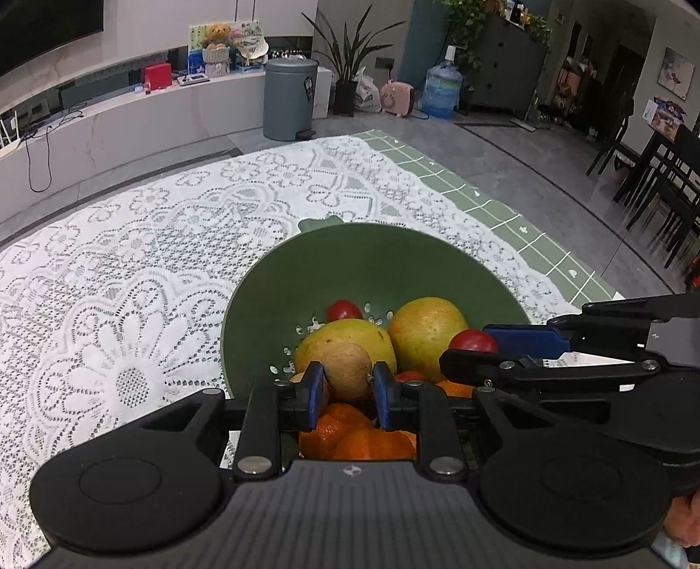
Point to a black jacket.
This image doesn't seem to have a black jacket in it.
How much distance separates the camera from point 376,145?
0.56 m
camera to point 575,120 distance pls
3.36 m
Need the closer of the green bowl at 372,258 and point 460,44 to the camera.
The green bowl at 372,258
